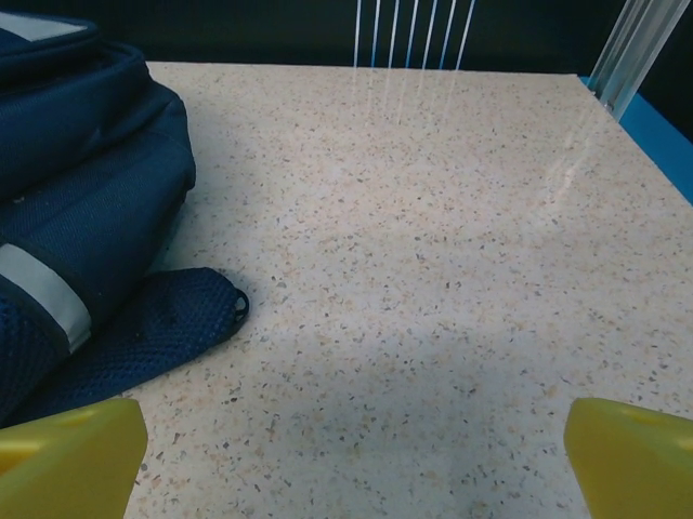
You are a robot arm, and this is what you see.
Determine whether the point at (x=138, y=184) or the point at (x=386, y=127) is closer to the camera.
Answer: The point at (x=138, y=184).
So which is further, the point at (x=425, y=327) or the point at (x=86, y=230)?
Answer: The point at (x=425, y=327).
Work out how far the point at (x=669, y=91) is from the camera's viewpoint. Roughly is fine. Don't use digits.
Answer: Forty centimetres.
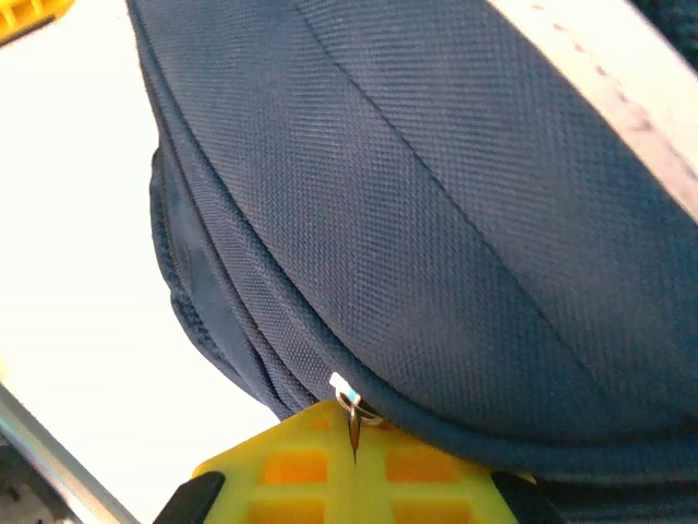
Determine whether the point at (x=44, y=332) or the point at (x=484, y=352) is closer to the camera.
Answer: The point at (x=484, y=352).
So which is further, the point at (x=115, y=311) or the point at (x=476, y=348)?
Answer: The point at (x=115, y=311).
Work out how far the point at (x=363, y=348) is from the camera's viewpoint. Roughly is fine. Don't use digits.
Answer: Seven centimetres.
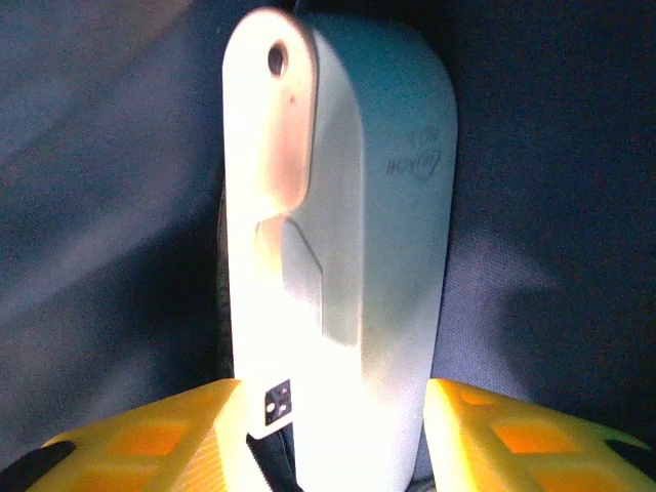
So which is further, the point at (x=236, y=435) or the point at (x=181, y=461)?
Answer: The point at (x=236, y=435).
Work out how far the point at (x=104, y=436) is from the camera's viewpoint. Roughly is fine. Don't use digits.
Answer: Seven centimetres.
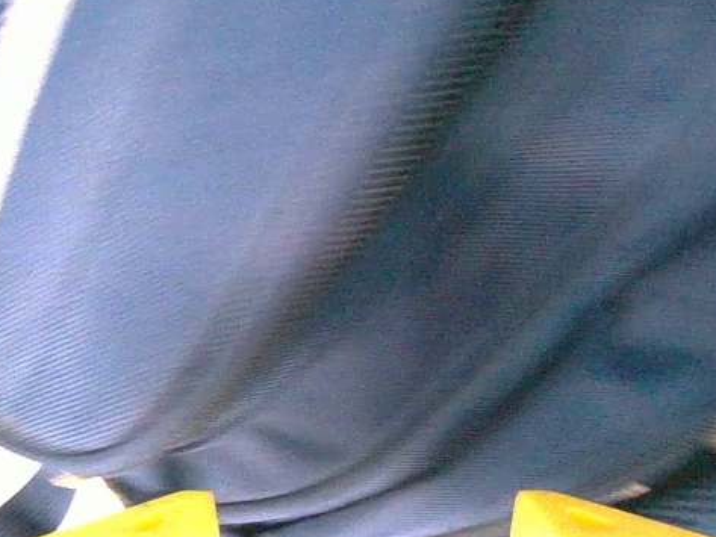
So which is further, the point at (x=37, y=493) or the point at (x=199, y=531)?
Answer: The point at (x=37, y=493).
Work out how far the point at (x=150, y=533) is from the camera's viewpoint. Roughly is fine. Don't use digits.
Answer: Seven centimetres.
